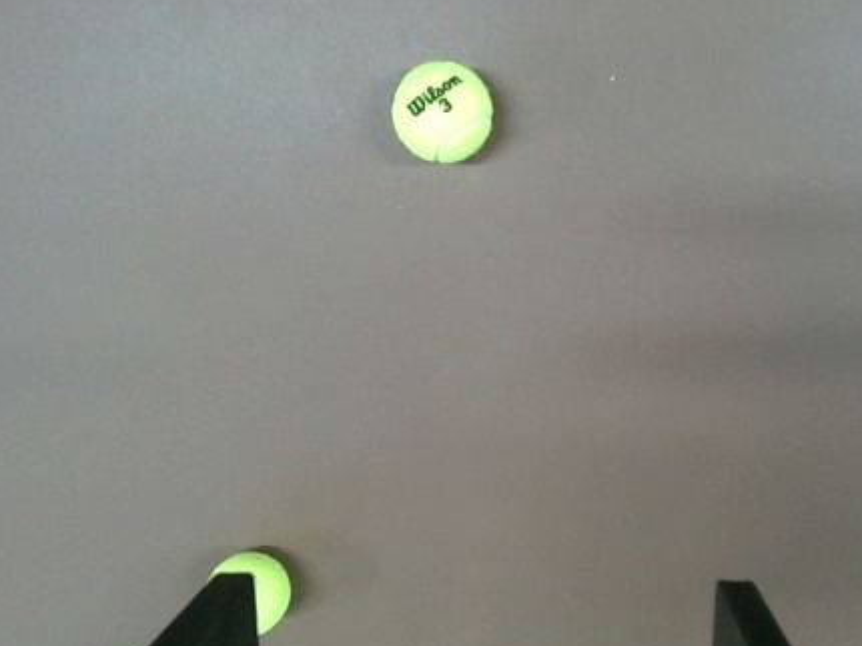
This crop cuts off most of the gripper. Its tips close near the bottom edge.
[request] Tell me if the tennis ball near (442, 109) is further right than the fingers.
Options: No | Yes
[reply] No
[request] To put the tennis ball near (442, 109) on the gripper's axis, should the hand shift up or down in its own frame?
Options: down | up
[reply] up
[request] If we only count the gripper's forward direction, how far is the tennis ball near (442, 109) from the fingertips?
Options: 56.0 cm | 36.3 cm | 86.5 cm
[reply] 36.3 cm
